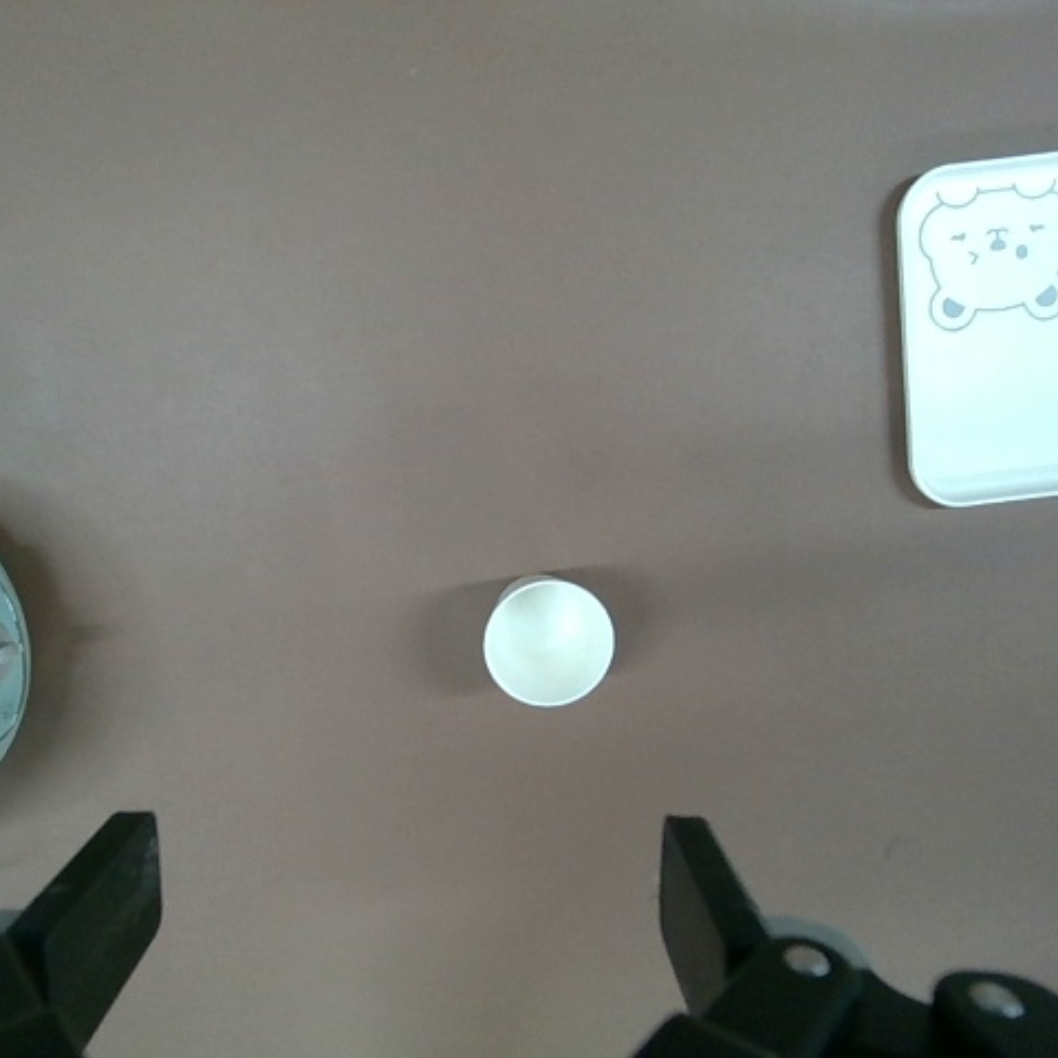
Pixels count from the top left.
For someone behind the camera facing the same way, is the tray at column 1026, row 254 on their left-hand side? no
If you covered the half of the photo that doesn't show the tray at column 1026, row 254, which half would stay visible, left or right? right
